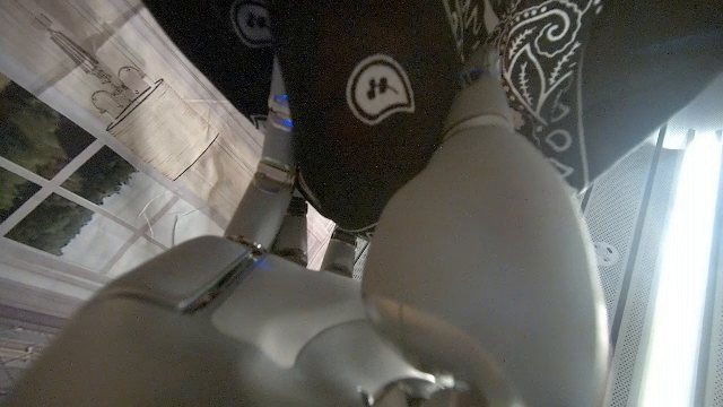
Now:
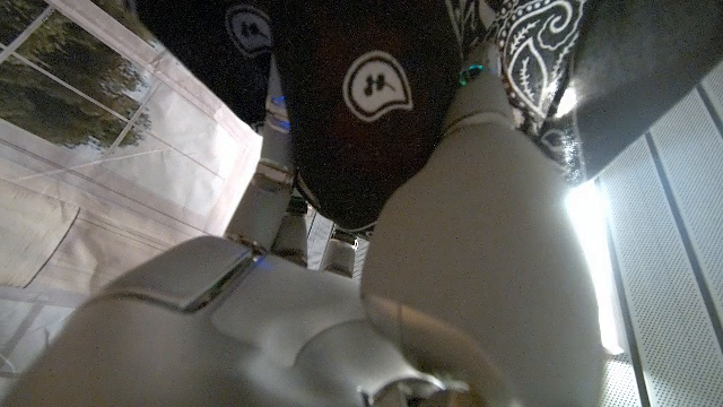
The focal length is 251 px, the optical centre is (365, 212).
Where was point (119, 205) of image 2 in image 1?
[243, 140]
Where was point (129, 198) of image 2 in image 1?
[251, 137]
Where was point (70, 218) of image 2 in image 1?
[210, 140]
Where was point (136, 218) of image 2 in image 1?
[251, 154]
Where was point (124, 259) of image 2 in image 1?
[235, 183]
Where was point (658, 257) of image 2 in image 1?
out of view
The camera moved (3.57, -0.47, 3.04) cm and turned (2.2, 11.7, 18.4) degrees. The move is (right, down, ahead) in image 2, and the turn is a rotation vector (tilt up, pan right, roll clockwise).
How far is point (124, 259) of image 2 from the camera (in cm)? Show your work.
In image 1: (235, 183)
Lens distortion: small
With the camera's turn undone = (235, 183) rotated by (-2.2, -11.7, -18.4) degrees = (161, 247)
Shift in x = 161 - 124 = 37 px
Pixels from centre = 161 - 365 = -204 px
Depth = (focal length × move right - pixels from centre × move ahead) / shift = (251 × 3.57 - (-204) × 3.04) / 37 = (896.07 - (-620.16)) / 37 = 1516.23 / 37 = 41.0 cm
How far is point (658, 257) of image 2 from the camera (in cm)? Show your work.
In image 1: out of view, so can't triangulate
Depth by eye ≈ 82.9 cm
